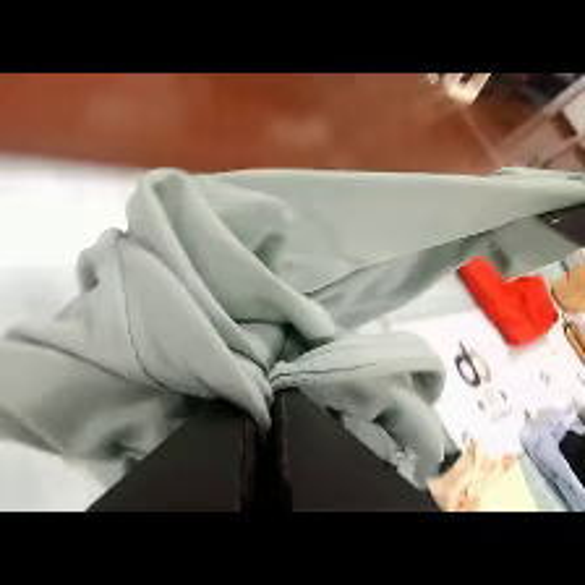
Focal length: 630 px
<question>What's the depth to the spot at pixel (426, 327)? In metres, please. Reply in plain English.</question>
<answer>In this image, the depth of the spot at pixel (426, 327) is roughly 1.101 m.</answer>
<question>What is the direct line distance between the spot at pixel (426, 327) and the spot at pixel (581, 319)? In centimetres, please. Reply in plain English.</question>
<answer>The distance from the spot at pixel (426, 327) to the spot at pixel (581, 319) is 70.8 cm.</answer>
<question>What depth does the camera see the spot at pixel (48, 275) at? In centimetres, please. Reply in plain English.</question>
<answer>The range from the camera to the spot at pixel (48, 275) is 64.7 cm.</answer>
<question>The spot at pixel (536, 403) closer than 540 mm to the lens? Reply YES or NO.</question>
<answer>NO</answer>
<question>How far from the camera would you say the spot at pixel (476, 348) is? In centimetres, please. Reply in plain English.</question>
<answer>The depth of the spot at pixel (476, 348) is 117.2 cm.</answer>
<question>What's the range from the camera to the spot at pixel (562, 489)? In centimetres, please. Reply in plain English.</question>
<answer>The depth of the spot at pixel (562, 489) is 104.3 cm.</answer>
